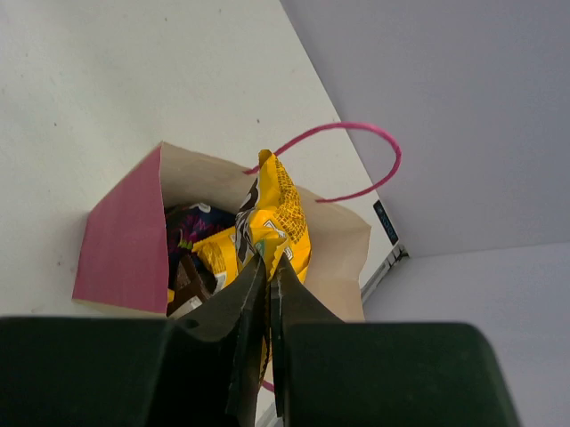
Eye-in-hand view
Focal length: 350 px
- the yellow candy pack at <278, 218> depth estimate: 6.3 in
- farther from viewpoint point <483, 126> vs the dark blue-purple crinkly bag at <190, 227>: point <483, 126>
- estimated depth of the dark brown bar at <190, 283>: 11.7 in
